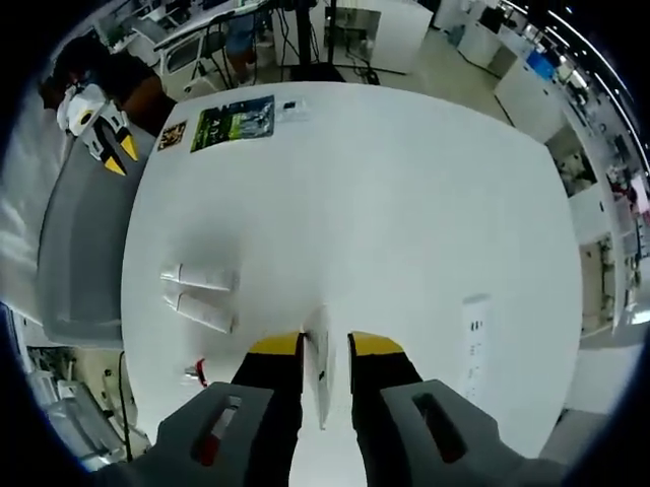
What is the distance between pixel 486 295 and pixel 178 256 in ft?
1.57

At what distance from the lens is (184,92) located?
50.51 inches

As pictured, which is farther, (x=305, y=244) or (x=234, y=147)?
(x=234, y=147)

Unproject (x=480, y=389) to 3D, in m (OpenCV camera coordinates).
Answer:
(0.261, 0.254, 0.223)

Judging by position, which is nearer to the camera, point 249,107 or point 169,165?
point 169,165

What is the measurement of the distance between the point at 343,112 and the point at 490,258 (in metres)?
0.36

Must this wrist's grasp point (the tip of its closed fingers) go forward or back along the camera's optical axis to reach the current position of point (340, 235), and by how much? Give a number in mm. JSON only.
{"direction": "forward", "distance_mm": 151}

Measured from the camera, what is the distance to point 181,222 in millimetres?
273

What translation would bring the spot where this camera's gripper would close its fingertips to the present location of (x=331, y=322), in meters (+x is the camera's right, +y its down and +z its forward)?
(-0.005, 0.047, 0.123)

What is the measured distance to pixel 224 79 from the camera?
4.228 ft

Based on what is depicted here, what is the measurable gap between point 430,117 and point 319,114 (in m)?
0.23

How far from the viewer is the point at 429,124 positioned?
34.5 centimetres

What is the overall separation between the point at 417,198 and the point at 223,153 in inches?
12.46

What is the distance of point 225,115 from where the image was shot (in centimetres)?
32.7

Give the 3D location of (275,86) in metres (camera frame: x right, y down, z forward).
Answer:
(-0.105, -0.316, 0.354)

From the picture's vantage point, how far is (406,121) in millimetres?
342

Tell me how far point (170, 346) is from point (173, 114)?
476 mm

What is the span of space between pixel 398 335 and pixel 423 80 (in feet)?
7.11

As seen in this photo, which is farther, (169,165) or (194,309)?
(169,165)

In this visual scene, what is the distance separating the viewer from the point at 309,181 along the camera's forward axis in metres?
0.30

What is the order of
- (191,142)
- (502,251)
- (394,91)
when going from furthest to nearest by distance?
(394,91) > (191,142) > (502,251)

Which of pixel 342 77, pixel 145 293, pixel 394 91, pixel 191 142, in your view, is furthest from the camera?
pixel 342 77

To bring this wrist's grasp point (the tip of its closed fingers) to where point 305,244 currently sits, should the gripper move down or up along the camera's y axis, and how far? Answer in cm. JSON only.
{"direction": "up", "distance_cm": 4.9}

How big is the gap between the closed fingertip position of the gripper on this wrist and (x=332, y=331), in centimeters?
13.4

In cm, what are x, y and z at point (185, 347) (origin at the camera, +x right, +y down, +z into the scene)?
(-20.1, 15.4, 22.8)

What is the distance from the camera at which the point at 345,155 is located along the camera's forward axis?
1.022ft

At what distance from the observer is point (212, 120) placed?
32.4 cm
